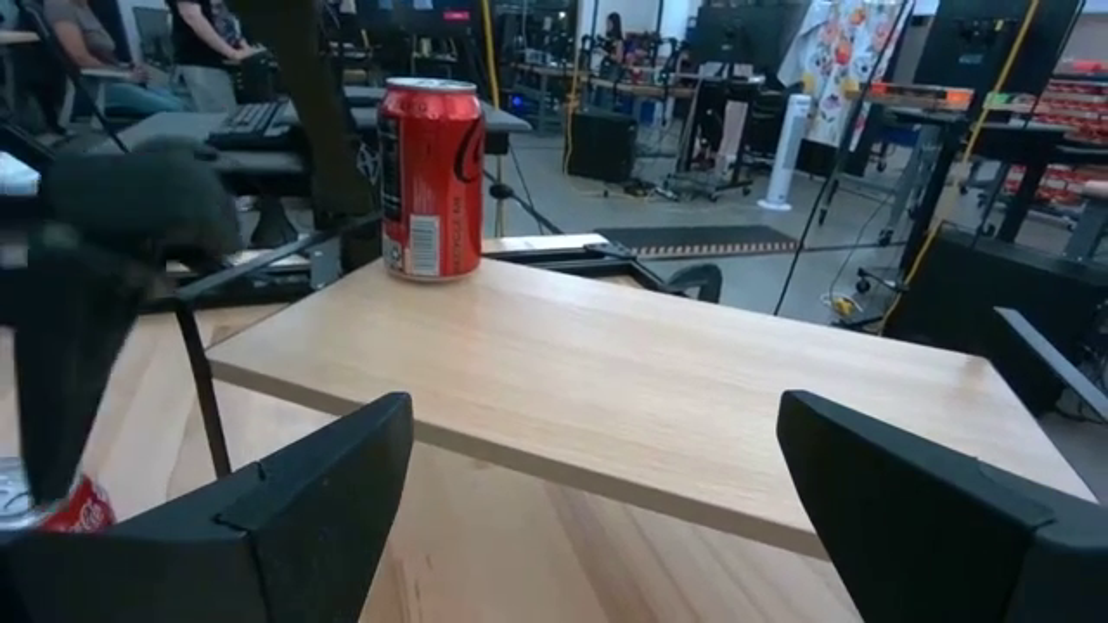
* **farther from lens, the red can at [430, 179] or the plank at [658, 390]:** The red can
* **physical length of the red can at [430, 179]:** 12 centimeters
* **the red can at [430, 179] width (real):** 6 centimeters
